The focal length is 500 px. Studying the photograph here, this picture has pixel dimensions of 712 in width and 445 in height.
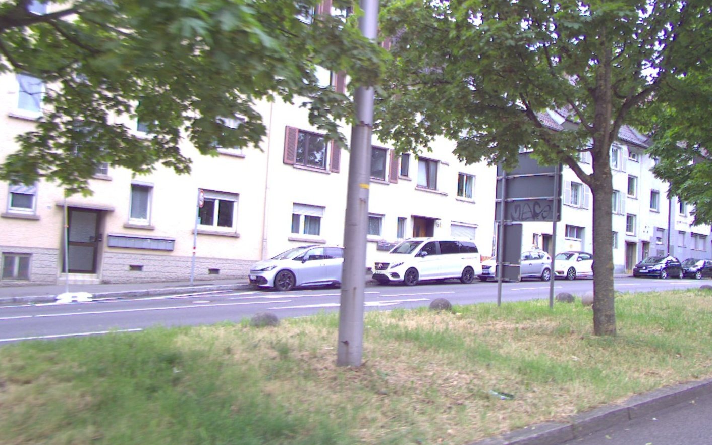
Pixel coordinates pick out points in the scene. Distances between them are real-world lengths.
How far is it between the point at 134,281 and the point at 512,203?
1236cm

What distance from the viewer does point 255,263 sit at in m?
16.6

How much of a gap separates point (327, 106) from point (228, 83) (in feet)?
5.95

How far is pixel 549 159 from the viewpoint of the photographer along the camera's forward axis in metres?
9.15

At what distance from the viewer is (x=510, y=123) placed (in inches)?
269

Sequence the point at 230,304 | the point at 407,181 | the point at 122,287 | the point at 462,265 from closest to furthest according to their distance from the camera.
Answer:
1. the point at 230,304
2. the point at 122,287
3. the point at 462,265
4. the point at 407,181

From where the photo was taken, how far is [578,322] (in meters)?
7.67

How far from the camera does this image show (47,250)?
52.0 ft

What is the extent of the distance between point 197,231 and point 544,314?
1333cm

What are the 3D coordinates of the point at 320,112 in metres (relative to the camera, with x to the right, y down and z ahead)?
(-0.34, -1.00, 4.76)

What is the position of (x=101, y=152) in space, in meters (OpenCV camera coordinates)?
(-3.07, -0.81, 6.03)

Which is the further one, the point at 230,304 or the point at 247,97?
the point at 230,304

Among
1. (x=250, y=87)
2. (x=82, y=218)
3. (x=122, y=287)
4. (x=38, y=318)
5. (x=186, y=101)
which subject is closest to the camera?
(x=250, y=87)

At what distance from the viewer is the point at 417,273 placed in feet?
65.2

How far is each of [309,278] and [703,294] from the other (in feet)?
38.5

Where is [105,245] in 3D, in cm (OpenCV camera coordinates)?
(-845, 77, 1680)

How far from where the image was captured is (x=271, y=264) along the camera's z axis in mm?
16336

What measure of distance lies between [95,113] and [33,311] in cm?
687

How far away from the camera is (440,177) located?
25.4 meters

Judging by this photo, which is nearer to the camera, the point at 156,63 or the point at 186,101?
the point at 156,63

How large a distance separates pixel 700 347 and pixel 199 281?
1439 cm

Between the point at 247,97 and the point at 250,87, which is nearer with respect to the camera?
the point at 250,87

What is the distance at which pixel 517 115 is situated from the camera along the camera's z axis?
259 inches
